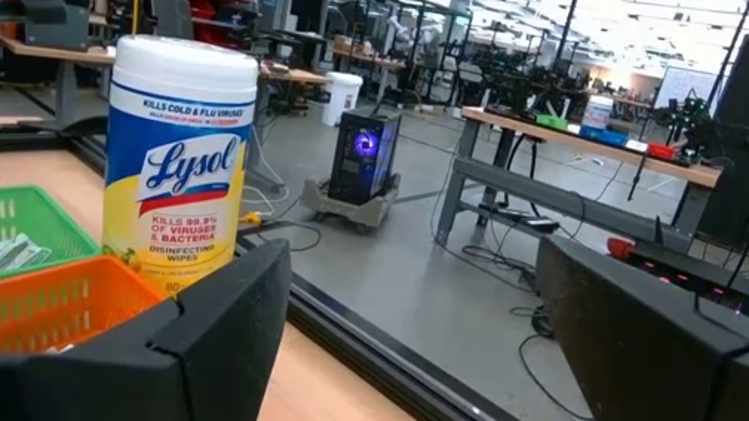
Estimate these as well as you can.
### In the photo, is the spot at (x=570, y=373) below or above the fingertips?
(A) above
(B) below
B

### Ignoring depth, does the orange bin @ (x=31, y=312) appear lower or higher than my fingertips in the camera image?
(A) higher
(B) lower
B

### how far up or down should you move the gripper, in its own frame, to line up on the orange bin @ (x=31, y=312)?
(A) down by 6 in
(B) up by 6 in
A

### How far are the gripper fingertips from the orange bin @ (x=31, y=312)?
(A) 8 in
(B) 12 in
B

